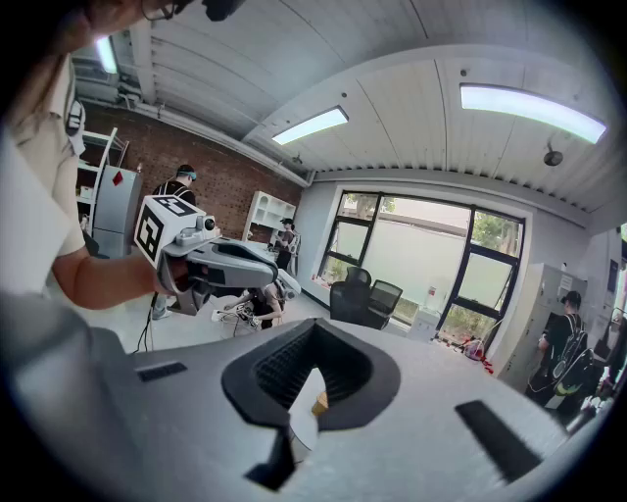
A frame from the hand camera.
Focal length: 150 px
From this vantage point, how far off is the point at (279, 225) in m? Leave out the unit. 3.77
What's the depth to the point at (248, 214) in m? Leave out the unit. 3.38
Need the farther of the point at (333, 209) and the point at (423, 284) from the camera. point at (333, 209)
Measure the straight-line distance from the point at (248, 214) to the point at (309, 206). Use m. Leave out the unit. 1.64
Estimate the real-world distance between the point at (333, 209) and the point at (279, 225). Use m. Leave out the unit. 1.45
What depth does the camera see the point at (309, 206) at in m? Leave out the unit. 4.05
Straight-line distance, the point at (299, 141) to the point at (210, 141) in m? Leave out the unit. 1.89
